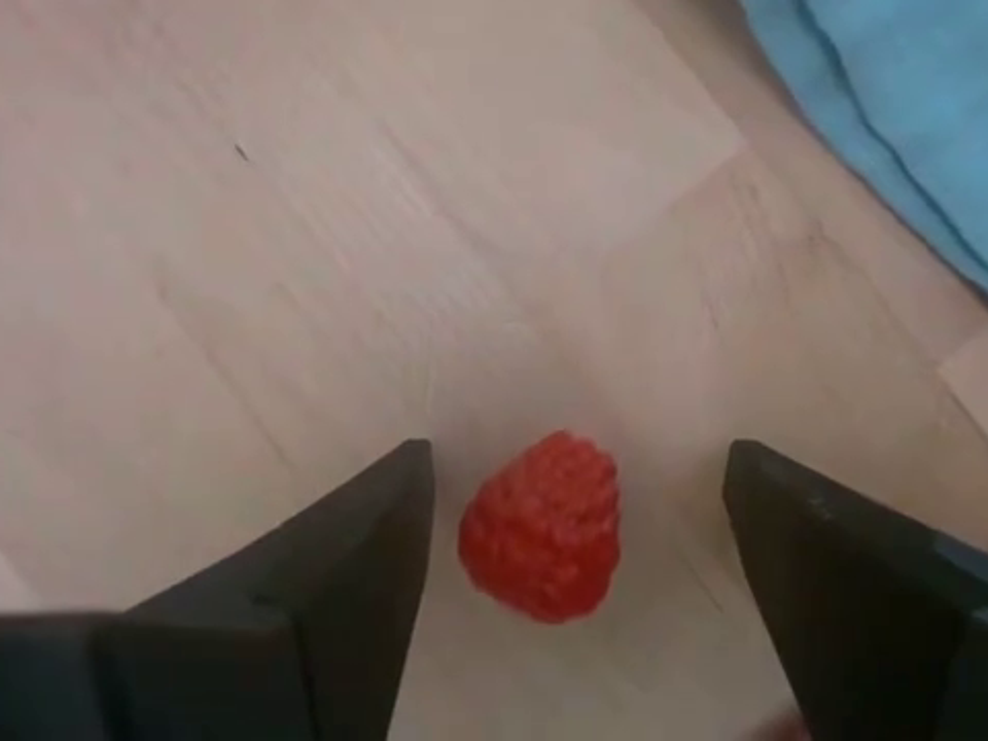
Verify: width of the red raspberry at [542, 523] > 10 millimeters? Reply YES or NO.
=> YES
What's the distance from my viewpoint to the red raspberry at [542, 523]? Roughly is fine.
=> It's about 0.09 meters away.
